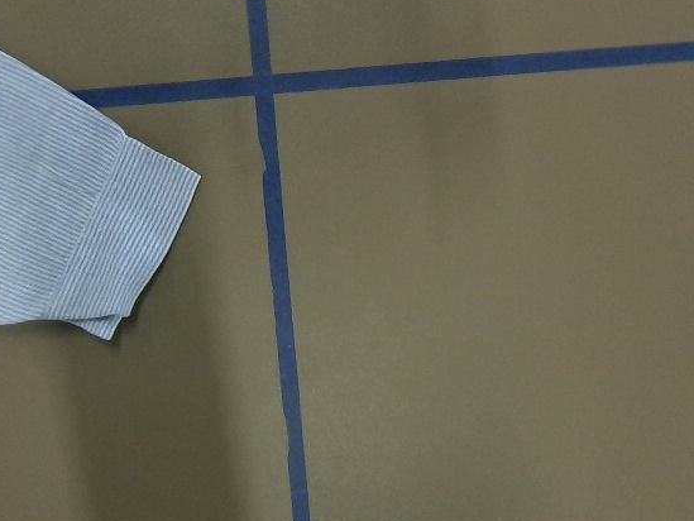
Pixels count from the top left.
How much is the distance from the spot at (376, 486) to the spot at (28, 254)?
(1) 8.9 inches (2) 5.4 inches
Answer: 1
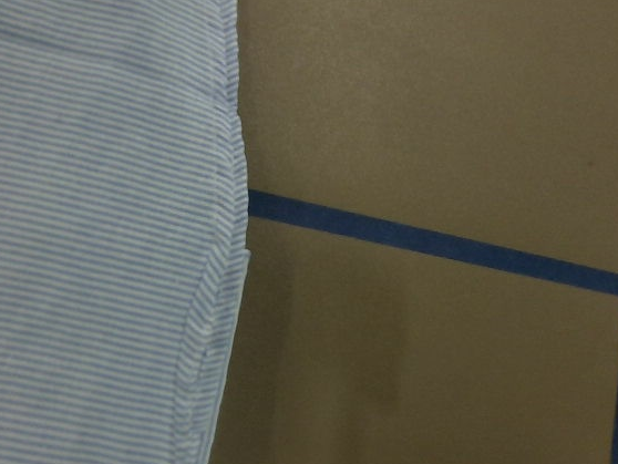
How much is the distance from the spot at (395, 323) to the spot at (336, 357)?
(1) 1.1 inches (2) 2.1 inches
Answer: 1
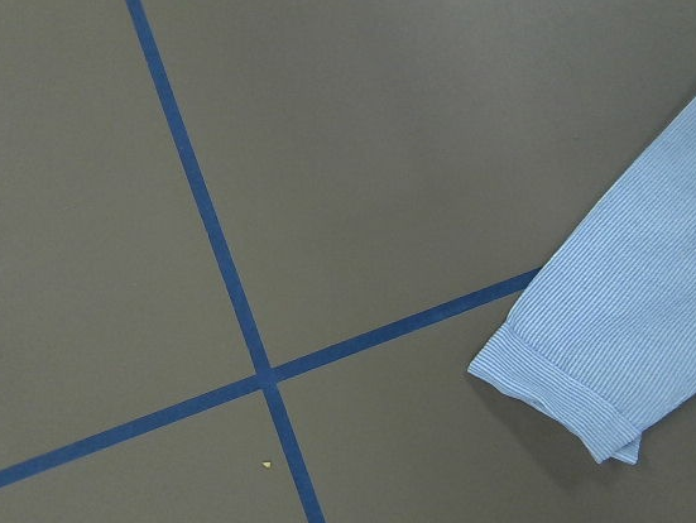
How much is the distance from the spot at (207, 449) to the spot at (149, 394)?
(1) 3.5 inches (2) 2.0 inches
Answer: 2
